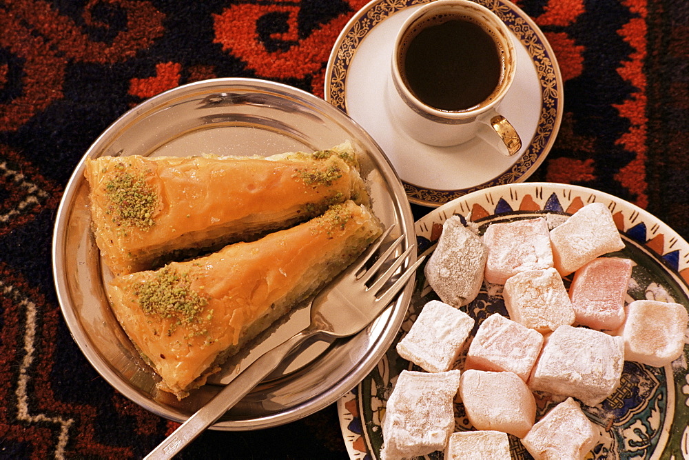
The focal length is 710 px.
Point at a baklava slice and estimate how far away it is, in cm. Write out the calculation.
Pixel: (209, 201)
Edges: (93, 220), (360, 176)
Size in the image = √((360 - 93)² + (220 - 176)²) = 271 px
Real size ≈ 13.2 cm
Depth = focal length × real size / size in the image = 710 × 13.2 / 271 = 34.6 cm
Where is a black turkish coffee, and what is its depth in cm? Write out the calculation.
Pixel: (451, 63)
Edges: (402, 44), (501, 81)
Size in the image = √((501 - 402)² + (81 - 44)²) = 106 px
Real size ≈ 5.4 cm
Depth = focal length × real size / size in the image = 710 × 5.4 / 106 = 36.2 cm
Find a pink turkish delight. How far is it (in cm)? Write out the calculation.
Pixel: (601, 292)
Edges: (590, 327), (612, 257)
Size in the image = √((612 - 590)² + (327 - 257)²) = 73 px
Real size ≈ 3.7 cm
Depth = focal length × real size / size in the image = 710 × 3.7 / 73 = 36.0 cm
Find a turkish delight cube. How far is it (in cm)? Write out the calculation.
Pixel: (579, 364)
Edges: (533, 369), (623, 360)
Size in the image = √((623 - 533)² + (369 - 360)²) = 90 px
Real size ≈ 4.4 cm
Depth = focal length × real size / size in the image = 710 × 4.4 / 90 = 34.7 cm
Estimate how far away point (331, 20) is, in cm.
41.1
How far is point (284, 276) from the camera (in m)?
0.340
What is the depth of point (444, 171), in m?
0.382
